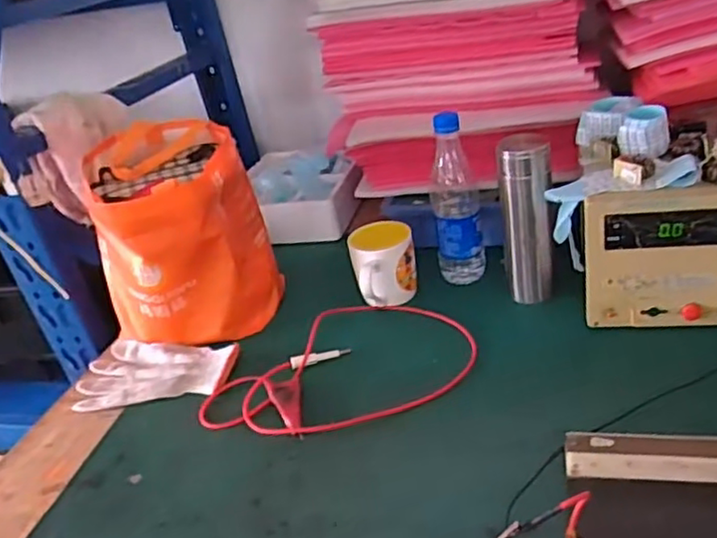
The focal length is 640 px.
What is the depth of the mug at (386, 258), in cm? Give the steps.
Edge pixels: (382, 220), (381, 307)
Real size ~ 11.3 cm
Size in the image = sqrt((382 - 381)**2 + (307 - 220)**2) = 87 px
Distance from the camera = focal length * real size / size in the image = 640 * 11.3 / 87 = 83.1 cm
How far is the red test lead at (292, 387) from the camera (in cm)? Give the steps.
Edge pixels: (198, 410), (474, 336)
Real size ~ 32.7 cm
Size in the image = sqrt((474 - 198)**2 + (410 - 336)**2) = 286 px
Distance from the camera = focal length * real size / size in the image = 640 * 32.7 / 286 = 73.2 cm
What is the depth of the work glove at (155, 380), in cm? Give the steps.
Edge pixels: (74, 384), (234, 364)
Real size ~ 19.5 cm
Size in the image = sqrt((234 - 74)**2 + (384 - 364)**2) = 161 px
Distance from the camera = focal length * real size / size in the image = 640 * 19.5 / 161 = 77.5 cm
